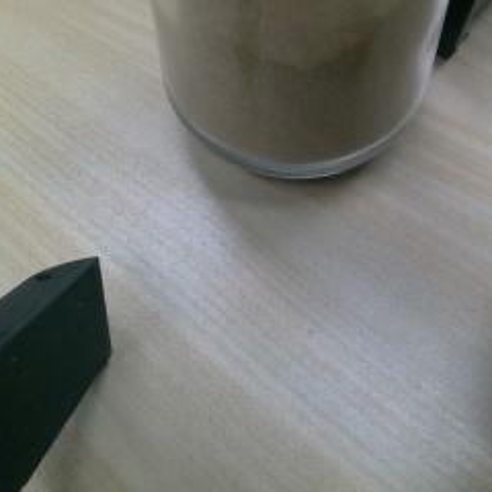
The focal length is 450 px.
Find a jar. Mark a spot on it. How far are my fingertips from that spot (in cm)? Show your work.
Where the fingertips would meet: at (317, 280), depth ≈ 11.2 cm
Jar: at (300, 83), depth ≈ 11.7 cm
Ahead = object depth - fingertip depth = 11.7 - 11.2 = 0.5 cm
Right of the fingertips ≈ -0.4 cm
Down from the fingertips ≈ -5.2 cm
Distance = √(ahead² + right² + down²) = √(0.5² + (-0.4)² + (-5.2)²) = 5.2 cm
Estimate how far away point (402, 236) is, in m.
0.150
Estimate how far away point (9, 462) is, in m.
0.066
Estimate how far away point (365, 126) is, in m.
0.135
